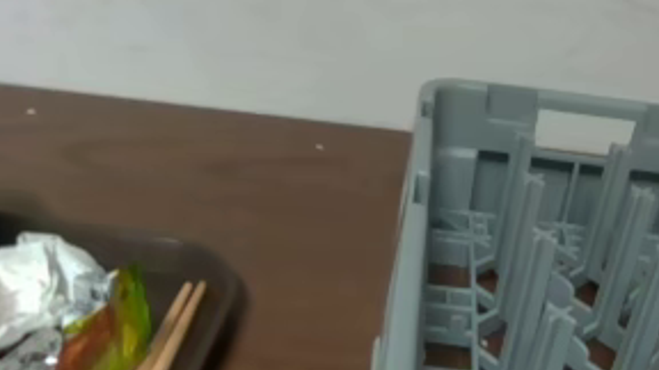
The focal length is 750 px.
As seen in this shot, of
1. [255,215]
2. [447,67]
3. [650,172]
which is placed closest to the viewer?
[650,172]

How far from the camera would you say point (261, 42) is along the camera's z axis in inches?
23.64

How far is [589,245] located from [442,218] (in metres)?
0.090

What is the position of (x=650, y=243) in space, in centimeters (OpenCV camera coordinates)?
(18.5, 3.3, 41.0)

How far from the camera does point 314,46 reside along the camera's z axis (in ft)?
1.953

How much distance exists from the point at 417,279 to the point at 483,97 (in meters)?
0.202

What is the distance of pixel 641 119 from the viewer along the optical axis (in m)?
0.416

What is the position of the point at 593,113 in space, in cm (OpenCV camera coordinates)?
(15.5, -4.2, 42.5)

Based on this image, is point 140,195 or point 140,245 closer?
point 140,245

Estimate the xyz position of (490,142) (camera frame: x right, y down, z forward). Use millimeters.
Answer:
(95, -25, 432)

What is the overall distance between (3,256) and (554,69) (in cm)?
41.2

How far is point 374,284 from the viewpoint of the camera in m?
0.420

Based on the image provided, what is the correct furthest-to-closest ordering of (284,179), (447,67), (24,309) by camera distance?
(447,67) → (284,179) → (24,309)

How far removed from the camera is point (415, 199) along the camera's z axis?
300 millimetres

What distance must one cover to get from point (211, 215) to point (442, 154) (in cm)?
15.1

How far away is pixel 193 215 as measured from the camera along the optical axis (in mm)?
476

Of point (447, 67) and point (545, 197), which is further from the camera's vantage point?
point (447, 67)

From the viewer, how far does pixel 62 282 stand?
1.190ft

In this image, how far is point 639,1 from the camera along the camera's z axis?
544mm

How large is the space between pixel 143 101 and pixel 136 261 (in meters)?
0.244

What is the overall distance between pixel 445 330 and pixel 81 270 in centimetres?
18.0

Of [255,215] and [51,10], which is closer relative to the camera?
[255,215]

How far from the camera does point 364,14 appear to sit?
1.898 feet
